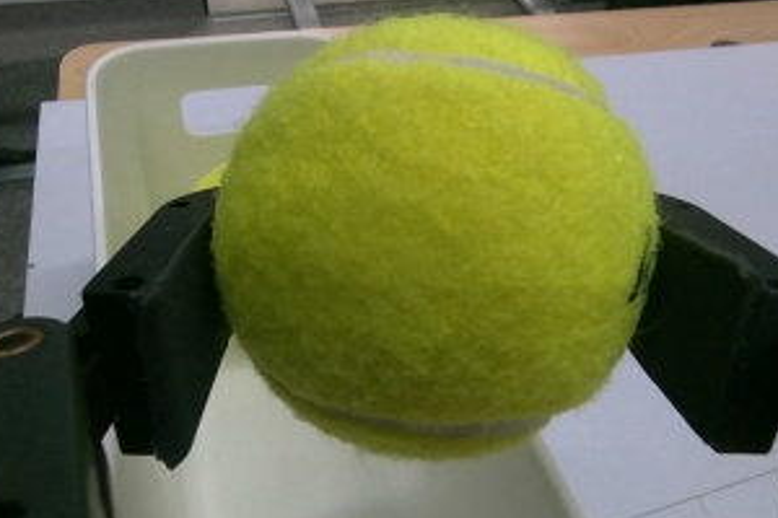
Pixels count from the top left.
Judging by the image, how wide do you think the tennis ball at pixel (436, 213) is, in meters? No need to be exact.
0.07 meters
